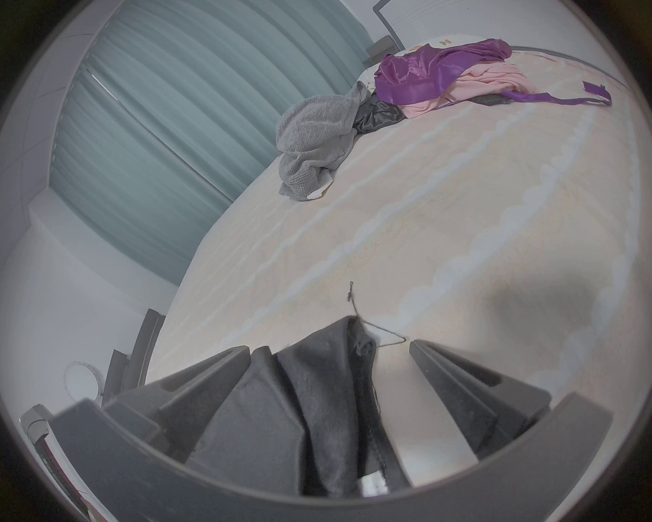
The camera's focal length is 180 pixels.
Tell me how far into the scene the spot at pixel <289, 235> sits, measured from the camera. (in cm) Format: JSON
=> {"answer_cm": 24.1}
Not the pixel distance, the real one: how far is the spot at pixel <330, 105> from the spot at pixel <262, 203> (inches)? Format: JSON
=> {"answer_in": 11.7}
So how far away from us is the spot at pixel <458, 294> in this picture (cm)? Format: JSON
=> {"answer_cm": 8.2}
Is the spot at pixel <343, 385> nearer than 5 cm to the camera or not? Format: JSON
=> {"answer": false}
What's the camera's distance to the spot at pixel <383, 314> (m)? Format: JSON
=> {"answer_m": 0.105}
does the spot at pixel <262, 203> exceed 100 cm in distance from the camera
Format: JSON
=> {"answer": false}
